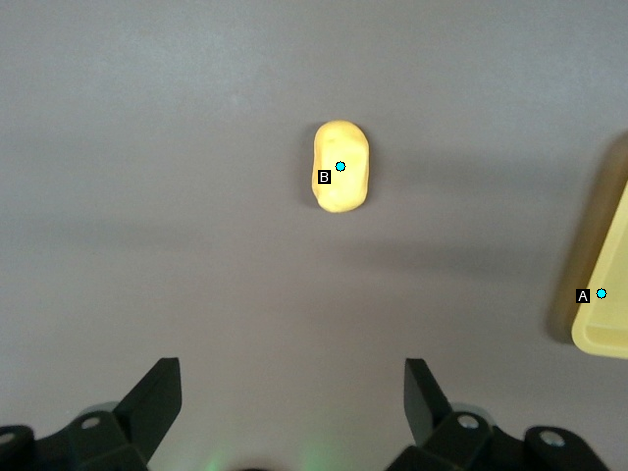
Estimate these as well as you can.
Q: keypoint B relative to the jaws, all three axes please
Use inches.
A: right by 1.3 inches, up by 4.5 inches, forward by 8.2 inches
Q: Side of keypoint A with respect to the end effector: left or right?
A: right
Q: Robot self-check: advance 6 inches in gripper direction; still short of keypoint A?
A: yes
